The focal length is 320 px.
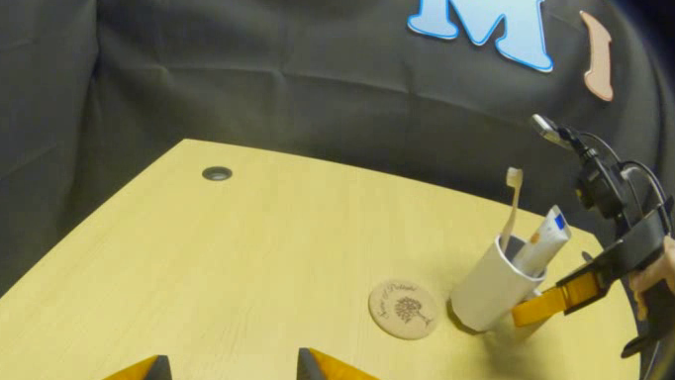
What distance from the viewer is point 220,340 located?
288mm

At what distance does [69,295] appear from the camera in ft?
0.869

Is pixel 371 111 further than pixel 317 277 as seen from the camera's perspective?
Yes

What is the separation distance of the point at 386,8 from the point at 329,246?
0.658 metres

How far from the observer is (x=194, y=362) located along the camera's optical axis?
0.254m

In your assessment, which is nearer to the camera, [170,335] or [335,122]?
[170,335]

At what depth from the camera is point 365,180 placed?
28.49 inches

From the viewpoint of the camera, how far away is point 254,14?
67.9 centimetres

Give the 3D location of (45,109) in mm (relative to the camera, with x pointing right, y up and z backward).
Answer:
(-758, 299, -569)

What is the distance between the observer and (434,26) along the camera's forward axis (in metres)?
0.683

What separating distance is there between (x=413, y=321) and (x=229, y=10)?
2.796 ft

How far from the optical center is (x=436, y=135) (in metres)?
0.813

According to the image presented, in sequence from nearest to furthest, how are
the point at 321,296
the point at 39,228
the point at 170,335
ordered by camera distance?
the point at 170,335
the point at 321,296
the point at 39,228

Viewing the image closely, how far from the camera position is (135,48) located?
709 millimetres

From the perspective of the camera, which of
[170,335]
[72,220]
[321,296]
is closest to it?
[170,335]

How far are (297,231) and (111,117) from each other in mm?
796

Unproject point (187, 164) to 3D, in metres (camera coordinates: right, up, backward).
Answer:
(-0.323, 0.070, -0.636)

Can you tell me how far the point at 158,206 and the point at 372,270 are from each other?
0.375 metres

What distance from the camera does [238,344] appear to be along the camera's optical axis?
0.291 metres

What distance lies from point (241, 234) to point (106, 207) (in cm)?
25.5

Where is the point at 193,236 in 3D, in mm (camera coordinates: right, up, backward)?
(-214, -77, -433)

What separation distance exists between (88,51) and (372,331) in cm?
108.9

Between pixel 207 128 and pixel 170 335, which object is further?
pixel 207 128
